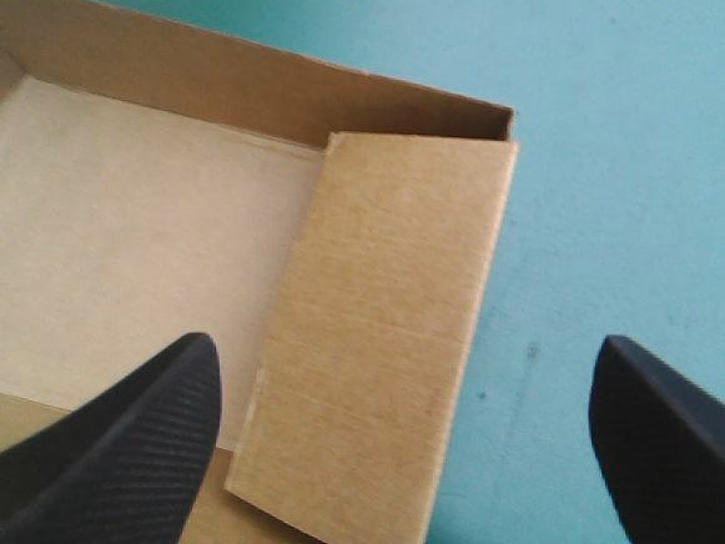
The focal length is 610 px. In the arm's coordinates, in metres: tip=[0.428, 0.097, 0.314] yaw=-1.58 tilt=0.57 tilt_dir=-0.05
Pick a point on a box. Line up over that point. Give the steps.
Box: pixel (179, 197)
Spot straight below the gripper: (391, 362)
Error right in the image ≈ -0.120 m
Error up in the image ≈ 0.086 m
Image right, in the arm's axes = (cos(yaw), sin(yaw)) = (cos(-1.58), sin(-1.58)) = (-0.009, -1.000)
Image up, in the arm's axes = (-sin(yaw), cos(yaw)) = (1.000, -0.009)
Move = error right · image right + error up · image up = -0.120 · (-0.009, -1.000) + 0.086 · (1.000, -0.009) = (0.087, 0.119) m
Goal = tip + move = (0.428, 0.097) + (0.087, 0.119) = (0.515, 0.216) m
Length of the move = √(0.087² + 0.119²) = 0.147 m
Lined up already (within 0.02 m)? 0.147 ≥ 0.02, so no
